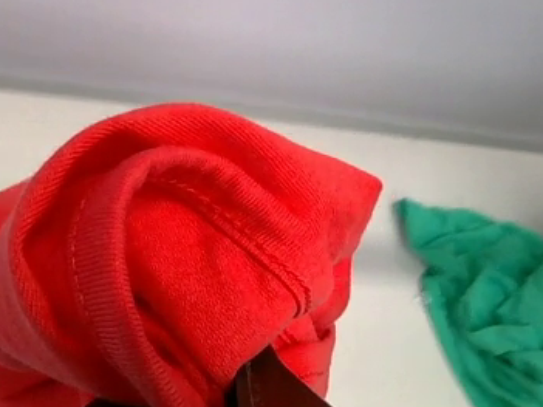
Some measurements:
Question: Could you estimate how far the surface at (460, 194) is from the camera (inches)? No need to be exact. Write numbers in words.
Answer: thirty inches

Question: Between the surface at (331, 228) and the surface at (469, 87), which is nearer the lens?
Answer: the surface at (331, 228)

Question: Report the depth value at the red cloth at (172, 260). Give it in inches. No need to be exact. Write numbers in words. Don't guess: give none if it isn't shown.
Answer: four inches

